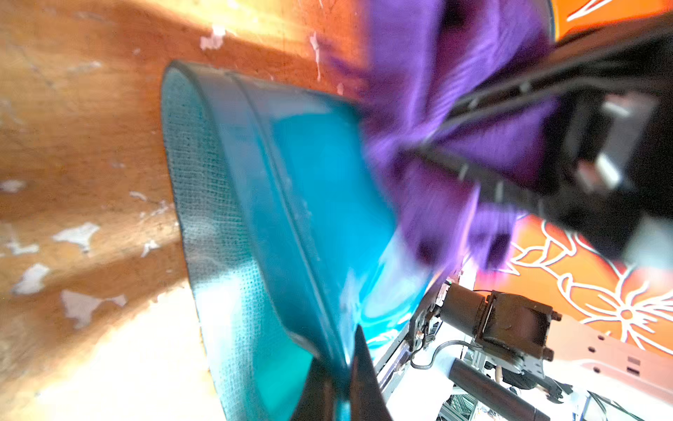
### Need depth of the spot at pixel (73, 192) from the camera. [mm] Answer in a sentence.
I'd say 72 mm.

### How far off is the spot at pixel (121, 84) from the spot at pixel (107, 384) in mm? Tell me briefly.
Around 102 mm.

### what's the real distance the spot at pixel (308, 376) to the spot at pixel (75, 271)
[mm] Answer in a sentence.
I'd say 81 mm.

### Along the viewing direction, how far away is the spot at pixel (89, 334) in mm? Tell me briefly.
Maybe 82 mm.

### Which of the spot at pixel (188, 207) and the spot at pixel (308, 376) is at the front, depth-wise? Tell me briefly.
The spot at pixel (308, 376), by the look of it.

### From this vantage point, how far off is the spot at pixel (121, 84) in mm? Tell me briefly.
74 mm from the camera.

### please estimate depth for the spot at pixel (107, 384)
[mm] Answer in a sentence.
The spot at pixel (107, 384) sits about 89 mm away.

### Camera-to-spot at pixel (75, 271) range in mm? Answer in a sentence.
The camera is 76 mm from the spot at pixel (75, 271).

